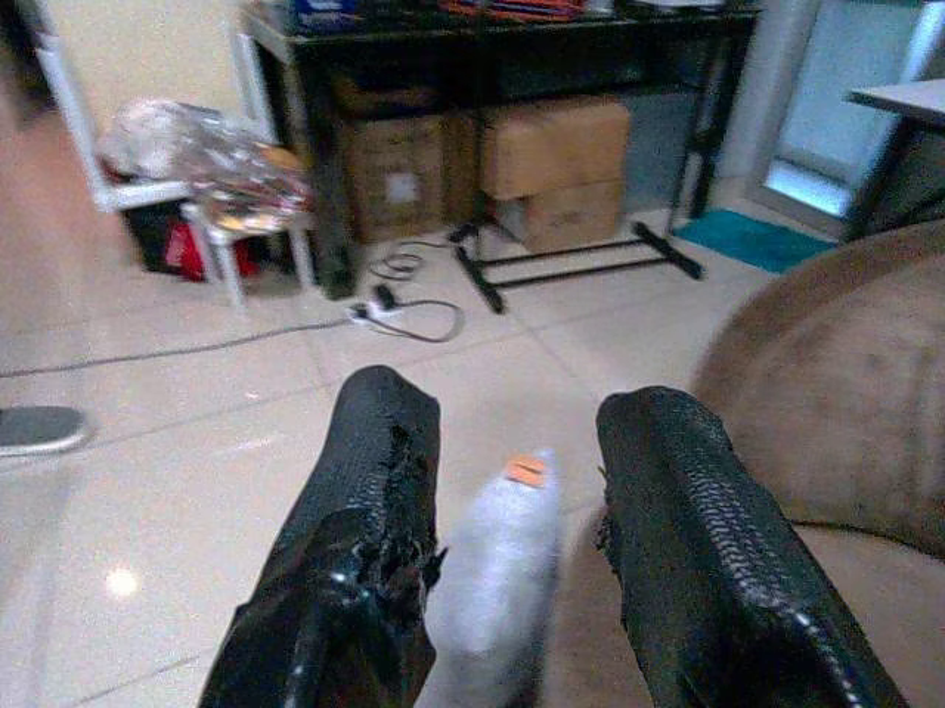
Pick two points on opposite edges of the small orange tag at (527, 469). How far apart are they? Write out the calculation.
Real size ≈ 4.8 cm
Edges: (506, 463), (543, 475)
Size in the image = √((543 - 506)² + (475 - 463)²) = 39 px
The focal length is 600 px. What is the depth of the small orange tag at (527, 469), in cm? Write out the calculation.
Distance from the camera = focal length · real size / size in the image = 600 · 4.8 / 39 = 73.8 cm
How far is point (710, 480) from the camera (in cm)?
6.9
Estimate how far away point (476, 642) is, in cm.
55.9
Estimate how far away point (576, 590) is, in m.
0.61
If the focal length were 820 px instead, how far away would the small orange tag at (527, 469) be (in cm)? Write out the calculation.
Distance from the camera = focal length · real size / size in the image = 820 · 4.8 / 39 = 100.9 cm
